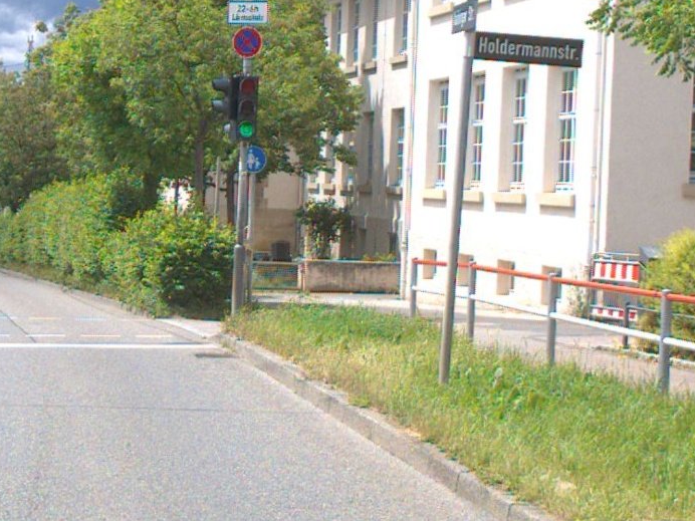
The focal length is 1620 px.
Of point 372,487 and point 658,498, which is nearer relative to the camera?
point 658,498

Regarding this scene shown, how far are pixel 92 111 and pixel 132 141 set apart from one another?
1.36 metres

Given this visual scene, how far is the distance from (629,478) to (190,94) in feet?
64.6

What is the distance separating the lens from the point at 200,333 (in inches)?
842

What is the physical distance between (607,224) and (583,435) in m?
19.4

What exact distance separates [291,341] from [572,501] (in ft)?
27.8

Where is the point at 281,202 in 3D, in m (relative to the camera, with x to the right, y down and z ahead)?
(-2.58, -2.21, 64.30)

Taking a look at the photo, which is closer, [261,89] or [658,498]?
[658,498]

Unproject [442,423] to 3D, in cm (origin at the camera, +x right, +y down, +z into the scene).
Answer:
(60, 99, 1063)

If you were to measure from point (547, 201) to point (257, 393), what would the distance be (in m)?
17.3

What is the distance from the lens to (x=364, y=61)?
2220 inches

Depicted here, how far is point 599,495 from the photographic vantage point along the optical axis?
8.01 meters

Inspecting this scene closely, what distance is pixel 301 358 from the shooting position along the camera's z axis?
15.9m

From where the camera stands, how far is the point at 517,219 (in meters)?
32.8

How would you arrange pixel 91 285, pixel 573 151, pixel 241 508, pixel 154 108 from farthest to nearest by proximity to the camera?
pixel 91 285
pixel 573 151
pixel 154 108
pixel 241 508

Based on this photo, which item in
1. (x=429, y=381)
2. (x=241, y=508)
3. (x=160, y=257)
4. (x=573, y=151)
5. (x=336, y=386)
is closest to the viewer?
(x=241, y=508)

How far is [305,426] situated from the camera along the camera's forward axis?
1227 cm

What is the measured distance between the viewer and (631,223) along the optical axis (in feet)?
94.3

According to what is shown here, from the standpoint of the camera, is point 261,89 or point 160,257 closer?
point 160,257

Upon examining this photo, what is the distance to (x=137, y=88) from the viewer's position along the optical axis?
2731 centimetres

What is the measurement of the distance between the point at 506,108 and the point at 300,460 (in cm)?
2399

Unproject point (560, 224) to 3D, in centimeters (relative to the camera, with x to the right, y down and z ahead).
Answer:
(387, -64, 3065)

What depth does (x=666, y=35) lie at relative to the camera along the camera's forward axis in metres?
16.3
